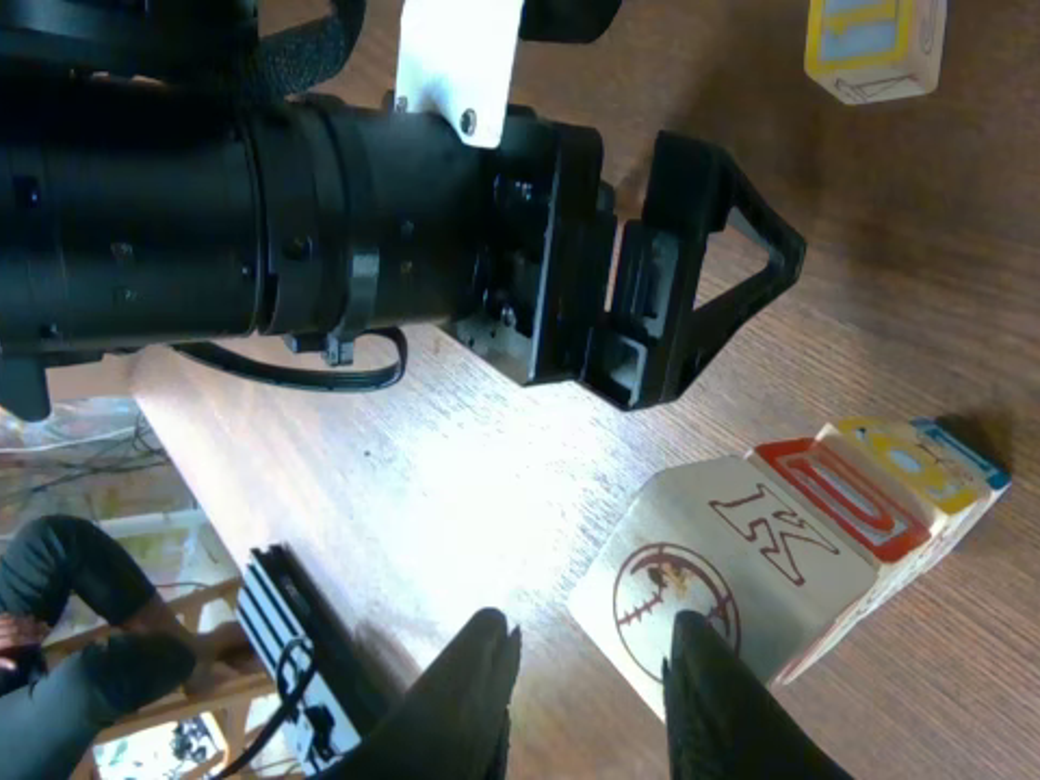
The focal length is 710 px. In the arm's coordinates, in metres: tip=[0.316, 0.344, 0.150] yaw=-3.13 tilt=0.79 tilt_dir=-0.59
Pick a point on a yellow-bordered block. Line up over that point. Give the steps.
Yellow-bordered block: pixel (872, 57)
Where the gripper would land: (922, 494)
Offset right in the image ≈ -0.008 m
Offset up in the image ≈ 0.127 m
Image right, in the arm's axes = (cos(yaw), sin(yaw)) = (cos(-3.13), sin(-3.13)) = (-1.000, -0.012)
Image up, in the arm's axes = (-sin(yaw), cos(yaw)) = (0.012, -1.000)
Move = offset right * image right + offset up * image up = -0.008 * (-1.000, -0.012) + 0.127 * (0.012, -1.000) = (0.010, -0.127) m
Goal = tip + move = (0.316, 0.344) + (0.010, -0.127) = (0.326, 0.217) m
Distance to move = sqrt(0.010^2 + (-0.127)^2) = 0.127 m
Lined up already (within 0.02 m)? 0.127 >= 0.02, so no
